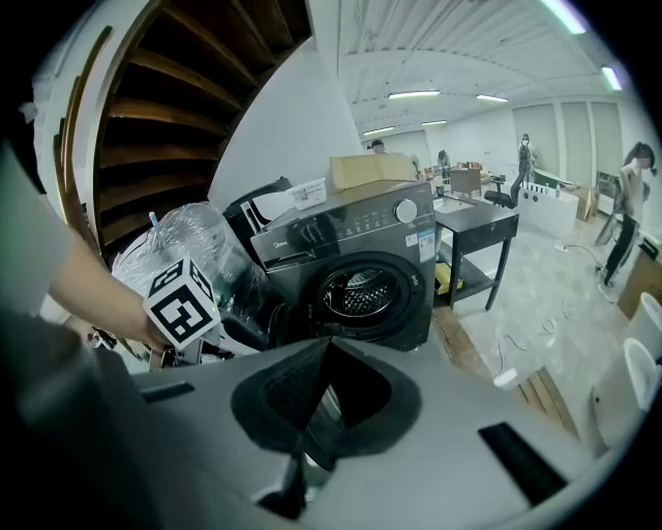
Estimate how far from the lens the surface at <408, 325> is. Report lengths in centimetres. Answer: 64.8 centimetres
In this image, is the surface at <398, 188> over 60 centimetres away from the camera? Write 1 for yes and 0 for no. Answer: 0
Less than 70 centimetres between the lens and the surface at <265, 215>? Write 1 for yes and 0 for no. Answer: 0
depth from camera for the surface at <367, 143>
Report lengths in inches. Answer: 177.7 inches
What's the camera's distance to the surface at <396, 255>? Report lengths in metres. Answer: 0.465 metres
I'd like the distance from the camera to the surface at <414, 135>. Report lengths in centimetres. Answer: 426.9 centimetres
